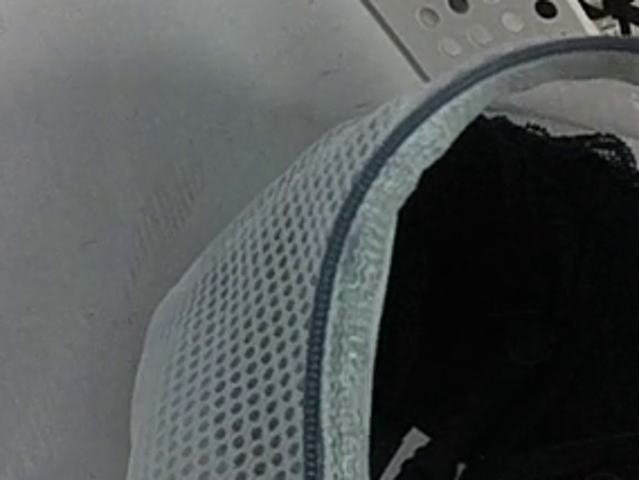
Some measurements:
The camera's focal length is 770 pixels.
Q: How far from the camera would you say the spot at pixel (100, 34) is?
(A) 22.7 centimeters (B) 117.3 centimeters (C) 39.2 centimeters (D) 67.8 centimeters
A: (A) 22.7 centimeters
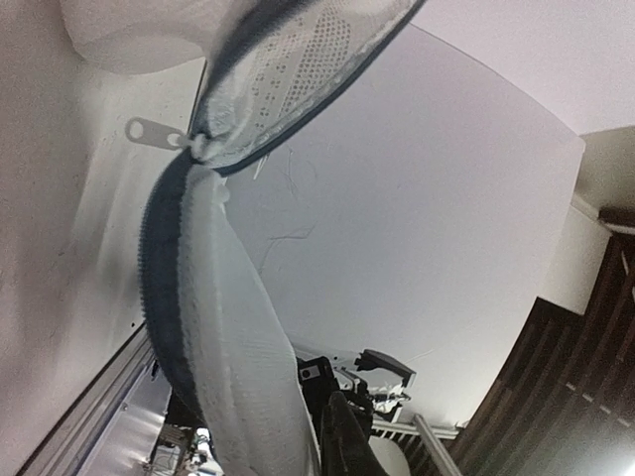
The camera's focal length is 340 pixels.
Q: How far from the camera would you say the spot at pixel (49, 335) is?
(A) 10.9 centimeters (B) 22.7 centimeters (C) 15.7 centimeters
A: (C) 15.7 centimeters
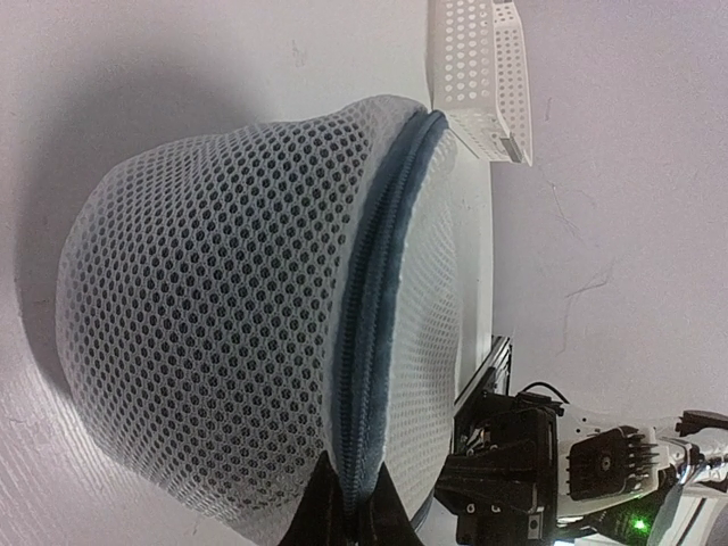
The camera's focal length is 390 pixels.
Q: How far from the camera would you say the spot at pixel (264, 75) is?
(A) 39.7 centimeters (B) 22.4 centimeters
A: (B) 22.4 centimeters
